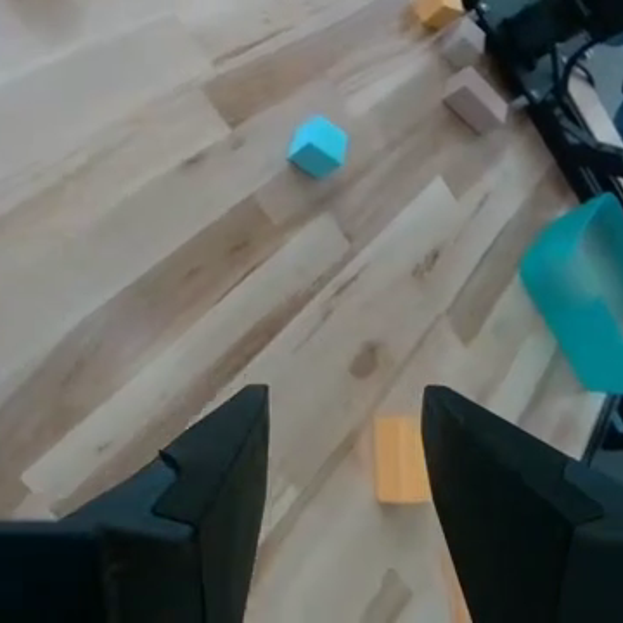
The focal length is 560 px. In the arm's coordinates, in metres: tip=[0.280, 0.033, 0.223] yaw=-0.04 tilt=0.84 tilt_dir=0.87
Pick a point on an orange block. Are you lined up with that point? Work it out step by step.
Orange block: at (400, 459)
Going straight down, the gripper lands at: (71, 454)
Gap right in the image ≈ 0.221 m
Gap up in the image ≈ 0.001 m
Image right, in the arm's axes = (cos(yaw), sin(yaw)) = (cos(-0.04), sin(-0.04)) = (0.999, -0.040)
Image up, in the arm's axes = (-sin(yaw), cos(yaw)) = (0.040, 0.999)
Move = gap right × image right + gap up × image up = 0.221 × (0.999, -0.040) + 0.001 × (0.040, 0.999) = (0.221, -0.008) m
Goal = tip + move = (0.280, 0.033) + (0.221, -0.008) = (0.501, 0.025) m
Distance to move = √(0.221² + (-0.008)²) = 0.221 m
Lined up (within 0.02 m)? 0.221 ≥ 0.02, so no
